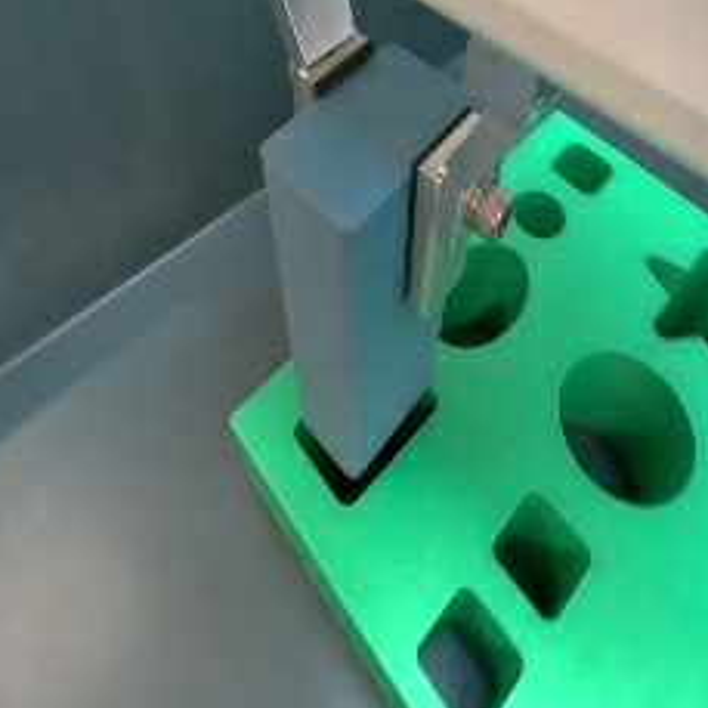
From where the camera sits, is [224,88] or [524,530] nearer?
[524,530]

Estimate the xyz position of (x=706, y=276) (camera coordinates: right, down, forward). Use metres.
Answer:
(0.176, -0.029, 0.236)

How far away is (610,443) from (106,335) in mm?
278

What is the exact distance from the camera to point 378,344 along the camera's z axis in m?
0.14

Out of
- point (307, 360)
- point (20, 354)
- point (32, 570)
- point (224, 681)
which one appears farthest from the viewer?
point (20, 354)

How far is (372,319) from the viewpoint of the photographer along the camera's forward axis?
129mm

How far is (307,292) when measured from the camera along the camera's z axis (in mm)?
131

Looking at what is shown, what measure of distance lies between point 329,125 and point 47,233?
0.21 m

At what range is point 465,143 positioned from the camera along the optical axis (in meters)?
0.11

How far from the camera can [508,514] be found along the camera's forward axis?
17.9 centimetres

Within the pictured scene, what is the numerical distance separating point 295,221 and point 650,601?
153mm

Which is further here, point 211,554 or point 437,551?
point 211,554

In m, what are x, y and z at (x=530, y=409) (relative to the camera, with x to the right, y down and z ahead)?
(0.072, 0.017, 0.197)

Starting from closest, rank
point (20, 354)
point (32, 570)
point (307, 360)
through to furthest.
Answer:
point (307, 360) < point (32, 570) < point (20, 354)

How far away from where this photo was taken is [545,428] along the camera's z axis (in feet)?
0.63

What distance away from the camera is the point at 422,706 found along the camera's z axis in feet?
0.50

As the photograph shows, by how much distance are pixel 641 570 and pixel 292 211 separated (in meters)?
0.15

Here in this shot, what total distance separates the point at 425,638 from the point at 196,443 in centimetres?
13.9

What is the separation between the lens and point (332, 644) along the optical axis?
20.8cm

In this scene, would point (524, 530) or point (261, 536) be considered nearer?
point (524, 530)

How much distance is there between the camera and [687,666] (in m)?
0.16

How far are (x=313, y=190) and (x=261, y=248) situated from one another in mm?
203

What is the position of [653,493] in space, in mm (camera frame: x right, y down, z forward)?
(134, 47, 214)
